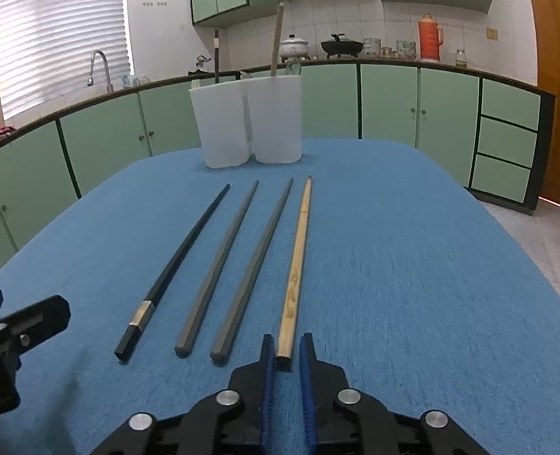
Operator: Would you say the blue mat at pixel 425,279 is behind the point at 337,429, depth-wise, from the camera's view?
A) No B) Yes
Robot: B) Yes
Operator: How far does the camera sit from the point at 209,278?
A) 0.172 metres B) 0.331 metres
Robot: A) 0.172 metres
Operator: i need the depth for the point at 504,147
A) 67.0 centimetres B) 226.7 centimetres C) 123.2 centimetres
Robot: C) 123.2 centimetres
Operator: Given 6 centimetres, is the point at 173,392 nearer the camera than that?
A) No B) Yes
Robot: A) No
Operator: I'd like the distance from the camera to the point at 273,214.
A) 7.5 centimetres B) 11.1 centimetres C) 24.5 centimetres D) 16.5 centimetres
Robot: C) 24.5 centimetres
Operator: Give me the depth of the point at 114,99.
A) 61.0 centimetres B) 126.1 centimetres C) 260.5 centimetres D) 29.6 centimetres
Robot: B) 126.1 centimetres
